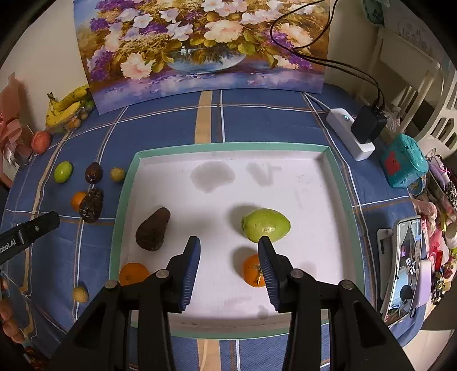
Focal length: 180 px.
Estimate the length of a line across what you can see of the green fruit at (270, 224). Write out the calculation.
Physical size ≈ 5.2 cm
Opposite edges: (241, 227), (290, 223)
Size in the image = √((290 − 241)² + (227 − 223)²) = 49 px
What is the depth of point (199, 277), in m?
0.18
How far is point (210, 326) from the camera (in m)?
0.15
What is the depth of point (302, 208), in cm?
21.4
